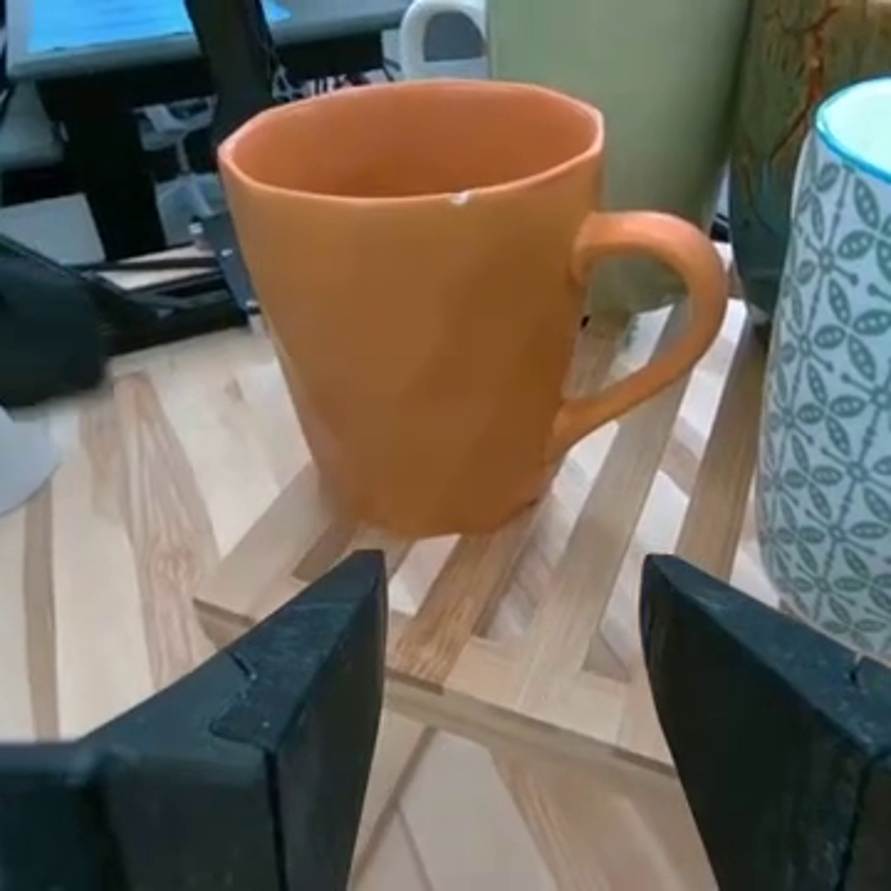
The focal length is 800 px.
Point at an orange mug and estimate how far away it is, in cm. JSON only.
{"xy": [426, 233], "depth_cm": 16.0}
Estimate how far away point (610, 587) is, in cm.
20.8
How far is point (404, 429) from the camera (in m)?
0.198
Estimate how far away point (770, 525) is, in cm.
19.3
